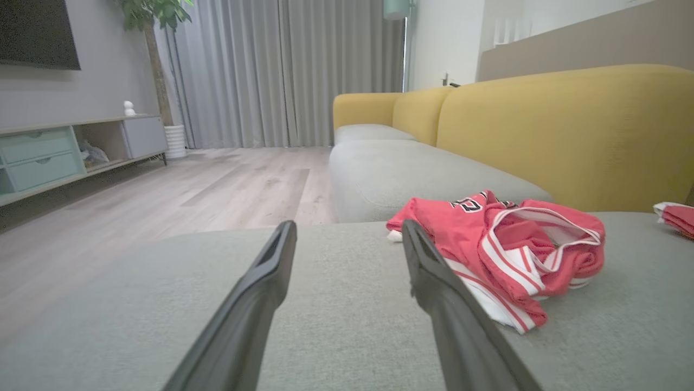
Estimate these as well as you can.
Input: Need the camera-distance difference: pixel (166, 203) minus pixel (554, 239). (in cm)
Output: Depth difference is 133 cm.
Input: I'd like the distance from the camera to pixel (467, 123). (in cm)
Output: It's 130 cm away.
Input: I need to know which of pixel (319, 33) and pixel (156, 233) is farther from the camera.
Output: Pixel (319, 33), by depth.
